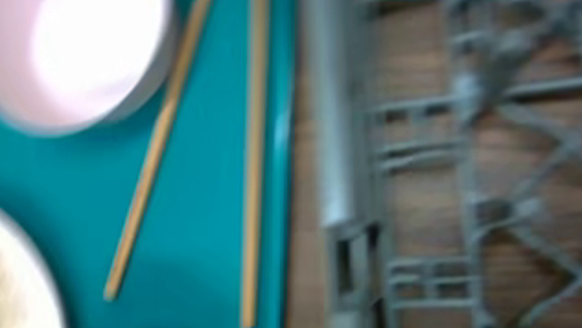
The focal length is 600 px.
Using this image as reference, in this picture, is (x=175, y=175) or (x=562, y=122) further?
(x=175, y=175)

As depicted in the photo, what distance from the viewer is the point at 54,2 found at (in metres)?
0.329

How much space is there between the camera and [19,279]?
1.063 feet

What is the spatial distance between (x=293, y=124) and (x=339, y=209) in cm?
11.1

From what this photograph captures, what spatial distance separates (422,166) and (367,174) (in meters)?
0.064

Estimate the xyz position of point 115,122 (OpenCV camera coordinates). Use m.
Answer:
(-0.100, -0.024, 0.333)

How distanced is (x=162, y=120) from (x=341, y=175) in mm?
146

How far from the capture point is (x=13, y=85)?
0.306 m

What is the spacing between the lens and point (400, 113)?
289 mm

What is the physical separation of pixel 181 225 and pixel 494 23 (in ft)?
0.577

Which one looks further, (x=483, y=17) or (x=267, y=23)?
(x=267, y=23)

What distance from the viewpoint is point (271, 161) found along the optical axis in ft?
1.014

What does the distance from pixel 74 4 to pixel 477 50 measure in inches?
8.24

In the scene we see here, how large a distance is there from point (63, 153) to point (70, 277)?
0.240 feet

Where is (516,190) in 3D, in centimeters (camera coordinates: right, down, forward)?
(9.6, 1.3, 28.4)

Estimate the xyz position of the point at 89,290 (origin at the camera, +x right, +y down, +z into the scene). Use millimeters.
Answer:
(-115, 72, 325)

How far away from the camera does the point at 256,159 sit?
30.9 centimetres

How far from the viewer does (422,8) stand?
30.5cm

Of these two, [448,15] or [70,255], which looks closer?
[448,15]

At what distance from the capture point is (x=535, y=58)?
0.939 feet

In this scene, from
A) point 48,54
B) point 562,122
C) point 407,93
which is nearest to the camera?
point 562,122

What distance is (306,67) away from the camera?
1.013 feet

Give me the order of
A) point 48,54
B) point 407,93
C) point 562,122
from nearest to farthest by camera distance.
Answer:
1. point 562,122
2. point 407,93
3. point 48,54
